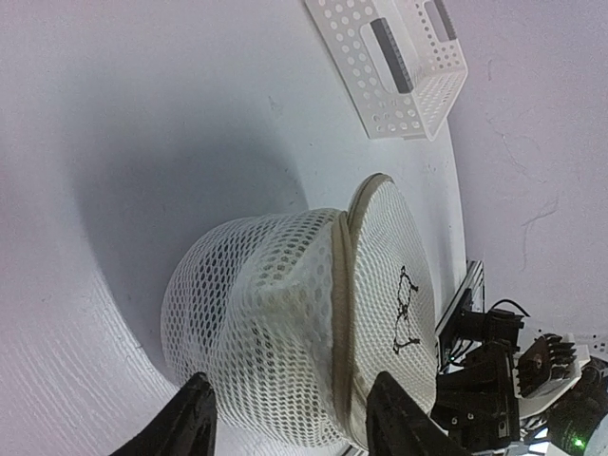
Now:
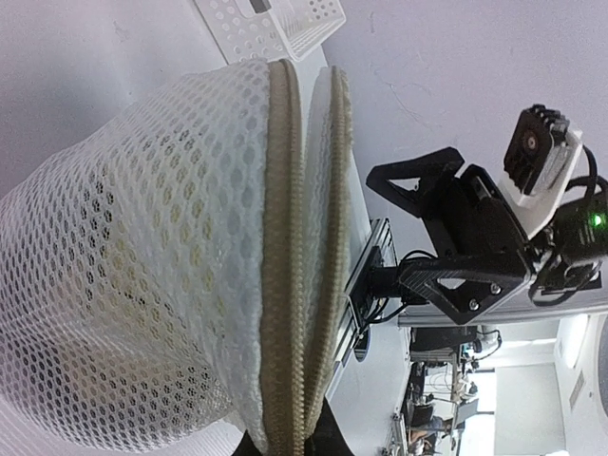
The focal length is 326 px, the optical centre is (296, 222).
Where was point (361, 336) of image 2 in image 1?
[441, 373]
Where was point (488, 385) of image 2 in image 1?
hidden
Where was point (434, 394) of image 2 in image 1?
hidden
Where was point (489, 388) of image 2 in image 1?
hidden
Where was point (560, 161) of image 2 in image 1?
moved
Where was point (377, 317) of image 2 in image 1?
[458, 359]
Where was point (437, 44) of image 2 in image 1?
[550, 98]
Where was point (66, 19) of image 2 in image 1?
[226, 97]
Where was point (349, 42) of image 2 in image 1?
[466, 87]
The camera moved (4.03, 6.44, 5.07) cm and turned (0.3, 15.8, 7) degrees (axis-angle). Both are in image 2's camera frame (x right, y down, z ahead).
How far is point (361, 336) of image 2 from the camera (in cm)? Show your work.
In image 1: (441, 373)
Lens distortion: too large to triangulate
Depth: about 57.1 cm
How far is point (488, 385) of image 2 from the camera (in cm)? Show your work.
In image 1: hidden, so can't triangulate
Depth: about 358.3 cm
